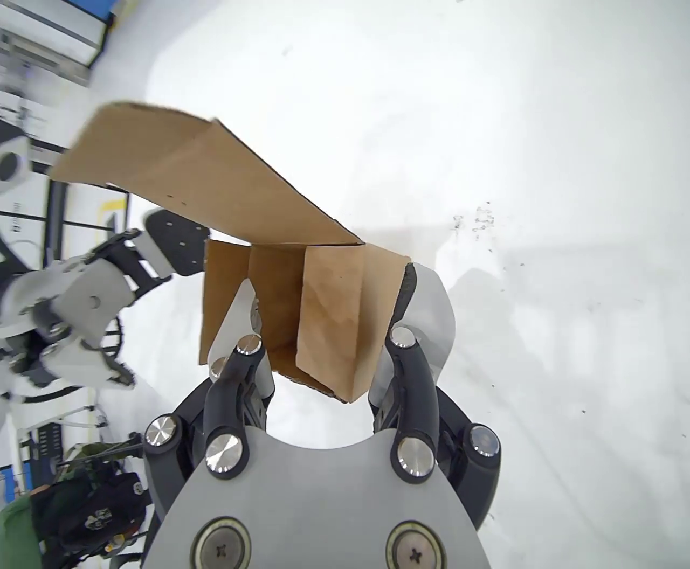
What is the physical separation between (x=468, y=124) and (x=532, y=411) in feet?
0.608

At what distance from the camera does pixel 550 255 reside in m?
0.139

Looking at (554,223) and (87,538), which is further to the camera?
(87,538)

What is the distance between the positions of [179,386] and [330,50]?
1.454ft

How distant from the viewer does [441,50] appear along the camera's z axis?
17.7cm

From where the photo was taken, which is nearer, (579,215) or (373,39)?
(579,215)

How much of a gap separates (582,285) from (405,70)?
0.637ft

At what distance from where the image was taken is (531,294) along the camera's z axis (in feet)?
0.470

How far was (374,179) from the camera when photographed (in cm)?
20.5

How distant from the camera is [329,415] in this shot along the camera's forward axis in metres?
0.220

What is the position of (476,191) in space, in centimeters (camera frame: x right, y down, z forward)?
(9.8, -5.4, 16.2)

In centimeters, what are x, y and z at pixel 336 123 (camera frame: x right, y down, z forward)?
(0.8, -13.5, 22.8)

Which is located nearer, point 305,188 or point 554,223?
point 554,223

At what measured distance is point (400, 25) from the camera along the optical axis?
0.642ft

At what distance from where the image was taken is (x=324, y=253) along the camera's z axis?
13.0 cm

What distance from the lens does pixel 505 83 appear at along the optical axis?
153 millimetres

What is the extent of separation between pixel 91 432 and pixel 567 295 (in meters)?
3.019
